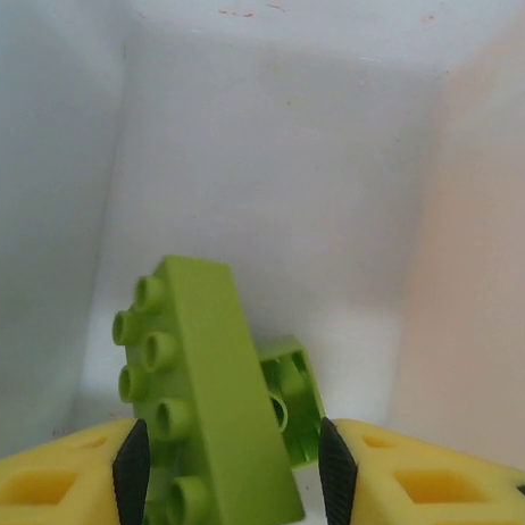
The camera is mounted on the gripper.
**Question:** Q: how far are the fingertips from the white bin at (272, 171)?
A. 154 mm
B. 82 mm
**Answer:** B. 82 mm

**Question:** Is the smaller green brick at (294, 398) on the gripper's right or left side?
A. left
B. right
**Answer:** B. right

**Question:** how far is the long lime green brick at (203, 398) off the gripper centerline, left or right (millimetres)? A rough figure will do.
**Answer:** 6 mm left

